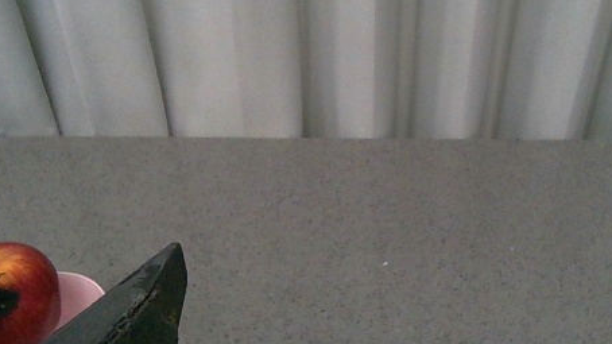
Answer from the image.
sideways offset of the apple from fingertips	left: 0.227 m
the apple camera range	0.350 m
